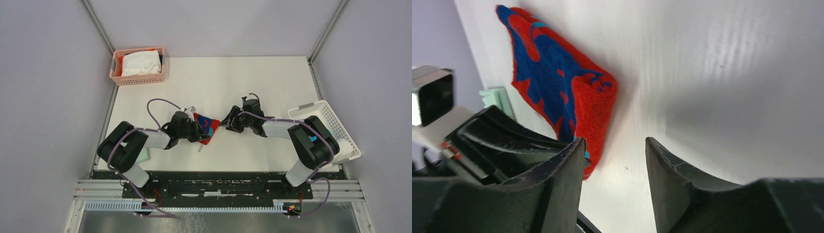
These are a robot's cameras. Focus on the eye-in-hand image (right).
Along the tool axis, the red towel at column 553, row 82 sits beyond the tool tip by 10.1 centimetres.
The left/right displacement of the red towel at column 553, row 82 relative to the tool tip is 7.1 centimetres to the left.
